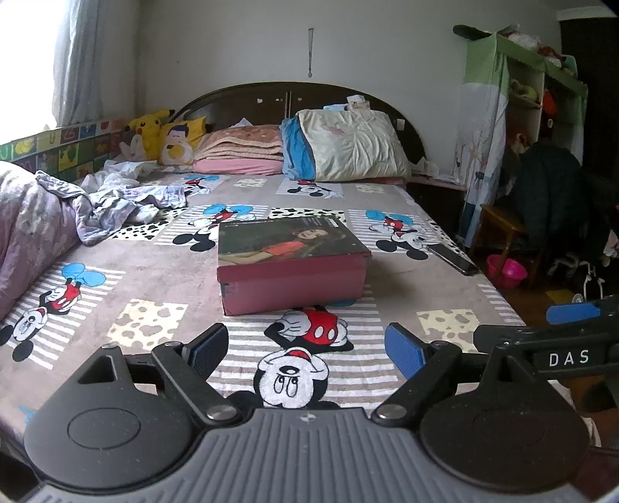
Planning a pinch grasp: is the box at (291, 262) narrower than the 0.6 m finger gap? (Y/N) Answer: Y
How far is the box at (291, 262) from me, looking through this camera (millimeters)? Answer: 491 mm
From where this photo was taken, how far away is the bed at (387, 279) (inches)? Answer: 25.3 in
